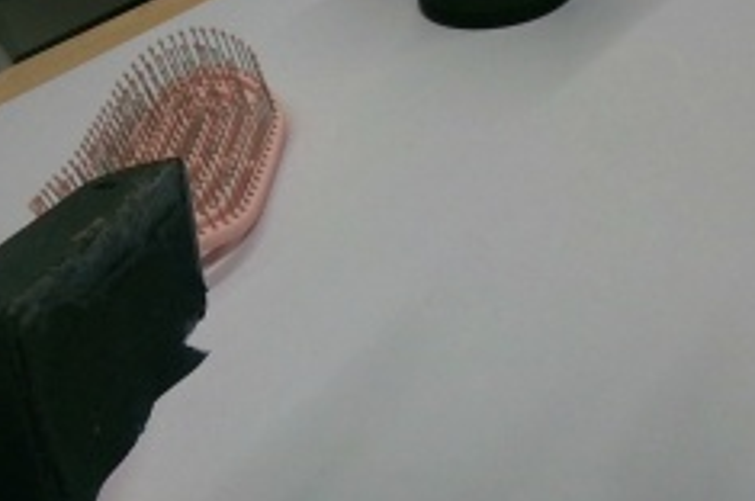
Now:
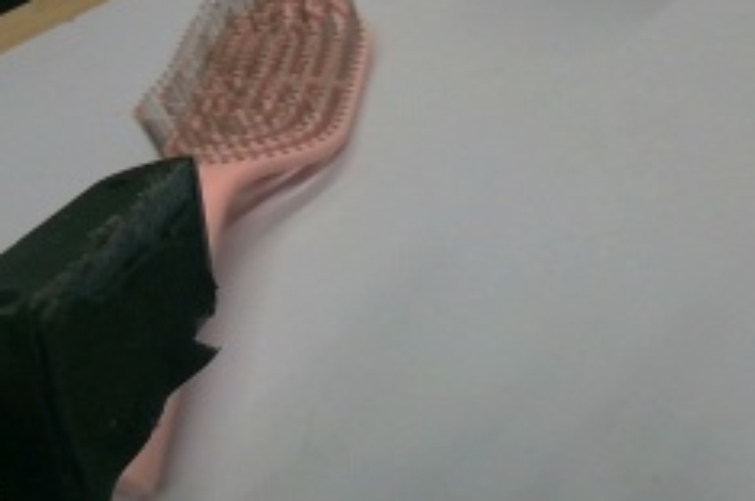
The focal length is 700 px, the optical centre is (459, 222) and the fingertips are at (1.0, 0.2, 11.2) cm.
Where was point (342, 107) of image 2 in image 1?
[252, 187]
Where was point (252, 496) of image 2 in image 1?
out of view
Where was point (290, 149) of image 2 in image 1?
[203, 229]
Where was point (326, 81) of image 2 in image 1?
[237, 161]
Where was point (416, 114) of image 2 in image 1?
[329, 189]
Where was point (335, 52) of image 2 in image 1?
[248, 132]
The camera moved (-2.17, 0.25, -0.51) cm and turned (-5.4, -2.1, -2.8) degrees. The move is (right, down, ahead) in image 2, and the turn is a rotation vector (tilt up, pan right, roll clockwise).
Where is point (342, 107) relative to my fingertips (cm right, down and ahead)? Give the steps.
Match in image 1: (252, 187)
Lens distortion: small
Without the rotation = (252, 187) rotated by (5.4, 2.1, 2.8) degrees = (281, 112)
Parallax in x = 281 − 342 = -61 px
Pixels from centre = 281 − 459 = -178 px
Depth = (focal length × move right − pixels from centre × move ahead) / parallax = (700 × (-2.17) − (-178) × (-0.51)) / (-61) = (-1519 − 90.78) / (-61) = -1609.78 / (-61) = 26.4 cm
Right of the camera = (x − centre x) × depth / focal length = (342 − 459) × 26.4 / 700 = -4.4 cm
Down from the camera = (y − centre y) × depth / focal length = (107 − 222) × 26.4 / 700 = -4.3 cm
From the fingertips = (right, down, depth) − fingertips = (-4.4, -4.3, 26.4) − (1.0, 0.2, 11.2) = (-5.4, -4.5, 15.2) cm
Would the fingertips close on that exact spot? no
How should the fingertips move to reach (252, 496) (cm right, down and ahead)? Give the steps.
Match in image 1: out of view, so can't triangulate
Depth ≈ 16.9 cm
Right of the camera = (x − centre x) × depth / focal length = (252 − 459) × 16.9 / 700 = -5.0 cm
Down from the camera = (y − centre y) × depth / focal length = (496 − 222) × 16.9 / 700 = 6.6 cm
From the fingertips = (right, down, depth) − fingertips = (-5.0, 6.6, 16.9) − (1.0, 0.2, 11.2) = (-6.0, 6.4, 5.7) cm
Would the fingertips close on that exact spot? no
